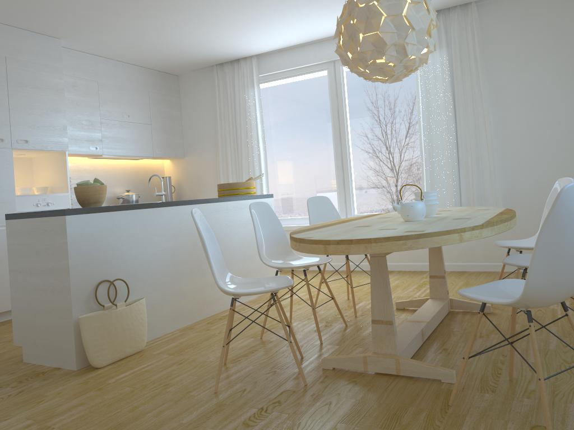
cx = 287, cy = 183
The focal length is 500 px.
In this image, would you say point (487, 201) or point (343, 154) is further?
point (343, 154)

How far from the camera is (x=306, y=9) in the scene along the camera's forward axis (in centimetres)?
479

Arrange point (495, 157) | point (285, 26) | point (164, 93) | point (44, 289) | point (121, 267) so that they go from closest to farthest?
point (44, 289)
point (121, 267)
point (495, 157)
point (285, 26)
point (164, 93)

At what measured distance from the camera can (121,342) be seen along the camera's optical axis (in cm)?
303

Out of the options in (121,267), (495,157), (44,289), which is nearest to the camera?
(44,289)

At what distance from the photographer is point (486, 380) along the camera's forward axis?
90.7 inches

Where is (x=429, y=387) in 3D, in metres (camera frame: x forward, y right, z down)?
(2.27, 0.65, 0.94)

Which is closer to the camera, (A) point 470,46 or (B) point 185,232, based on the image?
(B) point 185,232

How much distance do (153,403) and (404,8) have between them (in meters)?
2.47

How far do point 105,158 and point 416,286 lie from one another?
12.9ft

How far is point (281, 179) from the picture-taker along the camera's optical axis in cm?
627

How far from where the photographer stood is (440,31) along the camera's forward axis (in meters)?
5.14

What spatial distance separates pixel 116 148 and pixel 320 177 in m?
2.44

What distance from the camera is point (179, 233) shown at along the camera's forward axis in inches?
148

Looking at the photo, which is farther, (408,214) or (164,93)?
(164,93)

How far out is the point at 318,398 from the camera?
2244 millimetres

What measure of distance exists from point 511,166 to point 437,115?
88 centimetres

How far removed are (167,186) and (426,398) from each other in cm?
522

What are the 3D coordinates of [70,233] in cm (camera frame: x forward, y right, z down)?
(295, -128, 30)

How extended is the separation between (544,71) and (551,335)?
284 cm

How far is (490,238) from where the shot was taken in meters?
4.99

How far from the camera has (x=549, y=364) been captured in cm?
243

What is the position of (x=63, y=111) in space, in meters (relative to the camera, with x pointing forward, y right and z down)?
(5.05, -2.27, -0.73)
